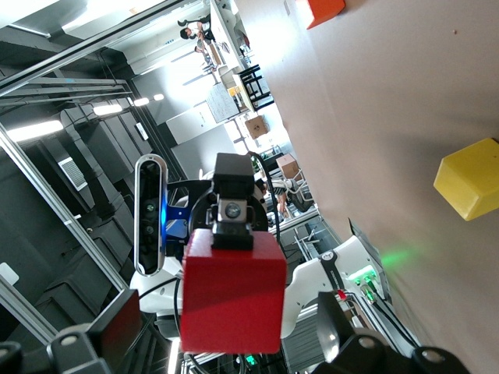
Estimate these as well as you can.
The yellow cube at pixel (466, 181): nearer than 5 inches to the end effector's fingertips? True or false?
False.
Given the gripper's current pointing direction, how far ahead of the fingertips is the red block at pixel (232, 287)? (Unit: inches)
Depth-wise, along the approach, the red block at pixel (232, 287) lies in front of the fingers by 0.7 inches.
